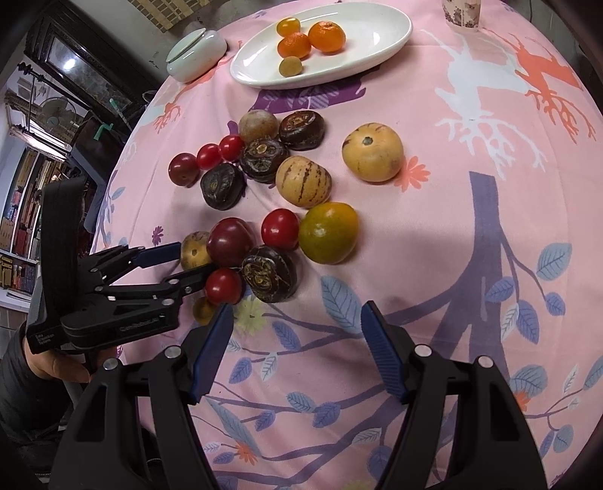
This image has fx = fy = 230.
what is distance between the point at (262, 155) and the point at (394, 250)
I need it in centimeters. Around 13.1 cm, point to point.
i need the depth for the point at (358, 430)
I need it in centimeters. Close to 12.4 cm.
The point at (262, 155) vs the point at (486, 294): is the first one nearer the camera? No.
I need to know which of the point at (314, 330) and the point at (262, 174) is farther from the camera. Looks like the point at (262, 174).
